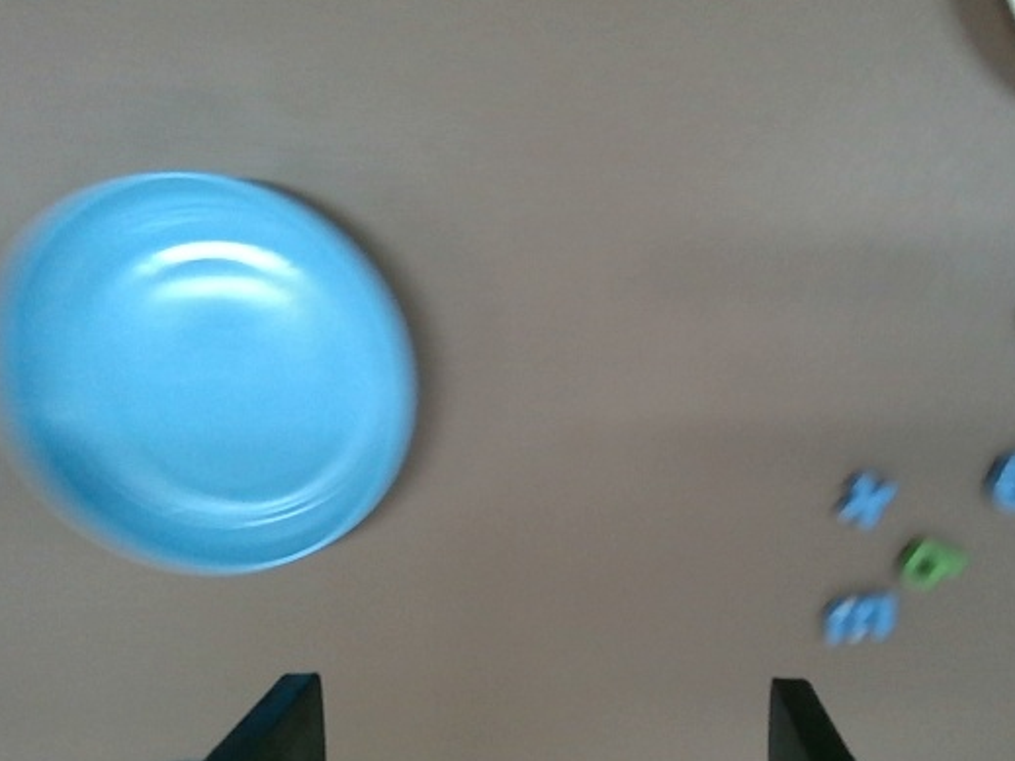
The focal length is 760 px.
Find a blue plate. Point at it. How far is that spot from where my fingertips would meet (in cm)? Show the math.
Where the fingertips would meet: at (545, 719), depth: about 16.4 cm
Blue plate: at (202, 380), depth: about 38.7 cm
Forward = object depth - fingertip depth = 38.7 - 16.4 = 22.3 cm
Right of the fingertips: about -19.0 cm
Down from the fingertips: about -8.9 cm
Total distance = sqrt(forward^2 + right^2 + down^2) = sqrt(22.3^2 + (-19.0)^2 + (-8.9)^2) = 30.6 cm
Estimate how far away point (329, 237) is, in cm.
35.1
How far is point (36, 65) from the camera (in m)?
0.35
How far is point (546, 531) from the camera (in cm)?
42.4
